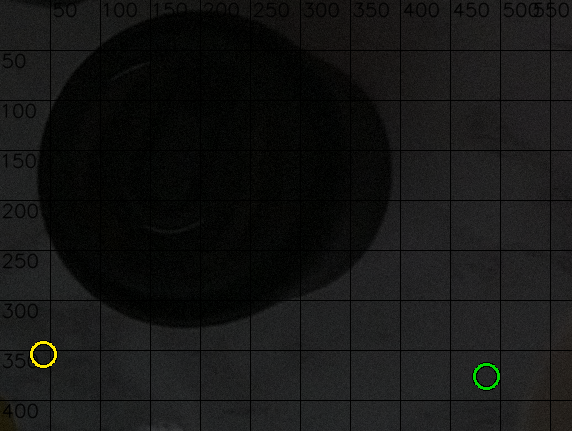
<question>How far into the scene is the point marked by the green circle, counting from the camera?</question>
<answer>About 0.29 m</answer>
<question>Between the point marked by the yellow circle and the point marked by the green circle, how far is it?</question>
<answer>About 0.17 m</answer>
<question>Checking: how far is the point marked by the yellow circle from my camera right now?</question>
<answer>About 0.36 m</answer>
